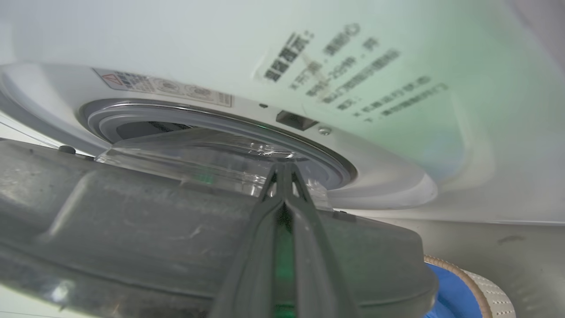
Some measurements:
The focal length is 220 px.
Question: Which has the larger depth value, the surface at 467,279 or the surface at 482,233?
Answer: Looks like the surface at 482,233.

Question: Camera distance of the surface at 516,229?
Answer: That's 36.2 cm.

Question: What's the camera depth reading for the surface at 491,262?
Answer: 37.8 cm or so.

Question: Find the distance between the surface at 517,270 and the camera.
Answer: The camera is 34.5 cm from the surface at 517,270.

